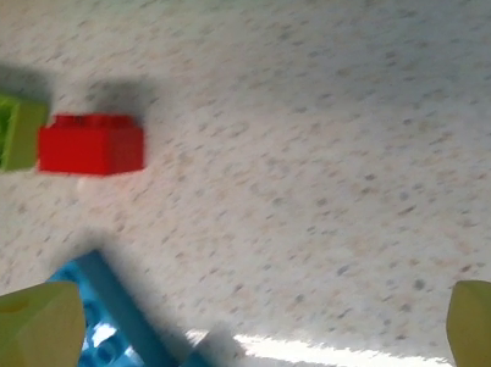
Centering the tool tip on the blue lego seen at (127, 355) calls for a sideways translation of 2.1 inches left.
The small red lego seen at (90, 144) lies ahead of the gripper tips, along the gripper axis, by 3.7 inches.
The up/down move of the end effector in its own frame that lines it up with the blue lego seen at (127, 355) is 3.8 inches down.
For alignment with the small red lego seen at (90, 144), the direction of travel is left.
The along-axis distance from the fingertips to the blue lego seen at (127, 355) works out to 2.5 inches.
